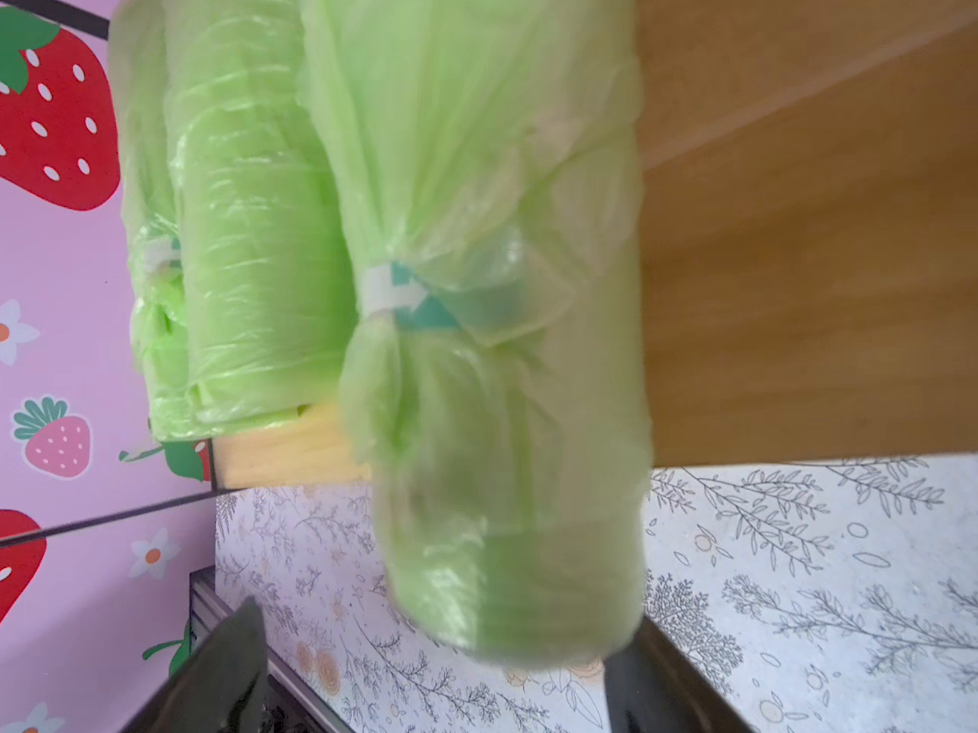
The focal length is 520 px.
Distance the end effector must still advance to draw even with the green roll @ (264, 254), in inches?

2 inches.

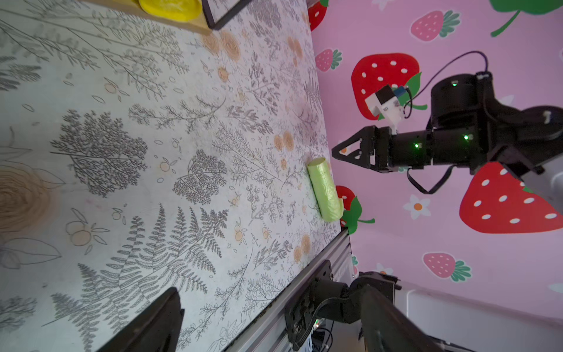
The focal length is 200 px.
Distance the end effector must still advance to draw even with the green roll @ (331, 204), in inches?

12 inches.

